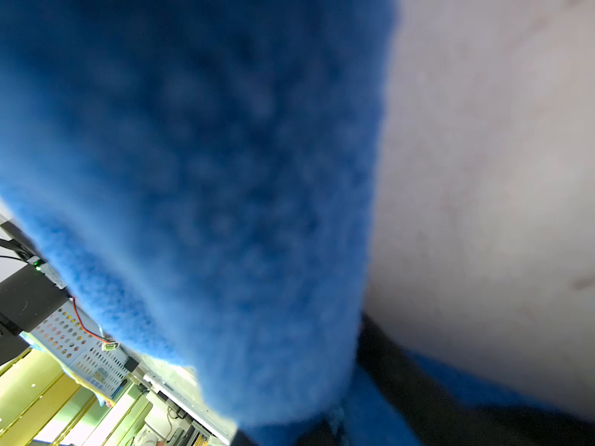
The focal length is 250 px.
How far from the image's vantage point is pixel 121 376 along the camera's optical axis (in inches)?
24.05

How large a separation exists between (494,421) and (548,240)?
4.2 centimetres

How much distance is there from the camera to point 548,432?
2.46 inches

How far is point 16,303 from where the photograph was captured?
27.5 cm

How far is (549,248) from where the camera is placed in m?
0.04

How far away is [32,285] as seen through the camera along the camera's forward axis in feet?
0.95

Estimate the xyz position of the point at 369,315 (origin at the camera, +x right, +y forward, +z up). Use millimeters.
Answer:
(23, 85, -29)

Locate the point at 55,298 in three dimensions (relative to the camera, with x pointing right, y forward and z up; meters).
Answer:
(-0.312, 0.301, -0.091)

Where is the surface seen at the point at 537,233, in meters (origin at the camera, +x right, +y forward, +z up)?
(0.039, 0.044, -0.002)

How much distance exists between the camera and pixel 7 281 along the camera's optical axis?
0.904 ft

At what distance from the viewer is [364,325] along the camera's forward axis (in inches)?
3.31

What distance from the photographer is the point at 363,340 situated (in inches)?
3.22

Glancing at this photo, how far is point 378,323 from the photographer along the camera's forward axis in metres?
0.09
